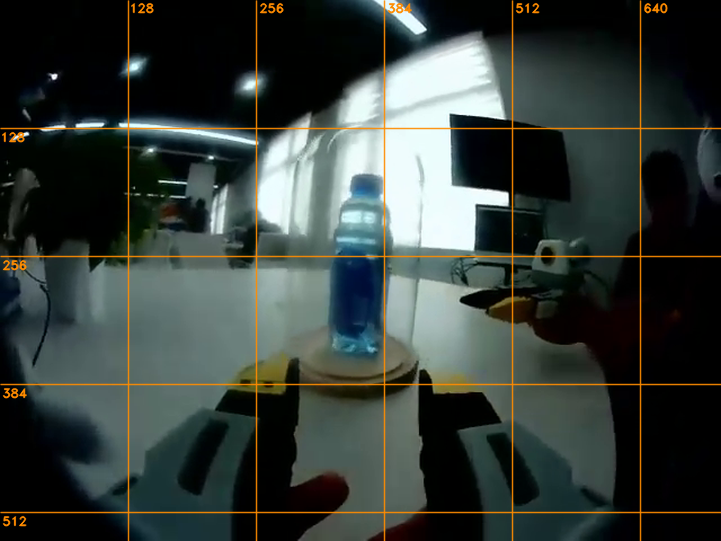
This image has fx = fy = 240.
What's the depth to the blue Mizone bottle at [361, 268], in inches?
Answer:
10.0
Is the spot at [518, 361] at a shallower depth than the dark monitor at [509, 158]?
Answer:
yes
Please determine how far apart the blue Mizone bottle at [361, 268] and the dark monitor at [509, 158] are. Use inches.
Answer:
42.9
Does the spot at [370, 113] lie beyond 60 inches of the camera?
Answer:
yes
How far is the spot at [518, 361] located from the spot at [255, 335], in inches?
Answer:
15.9
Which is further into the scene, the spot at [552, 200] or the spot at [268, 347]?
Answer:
spot at [552, 200]
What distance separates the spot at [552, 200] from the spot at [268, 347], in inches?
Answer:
50.1
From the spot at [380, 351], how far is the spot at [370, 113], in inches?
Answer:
94.6
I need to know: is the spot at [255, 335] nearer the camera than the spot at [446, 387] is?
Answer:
no
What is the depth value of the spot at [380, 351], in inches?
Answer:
11.1
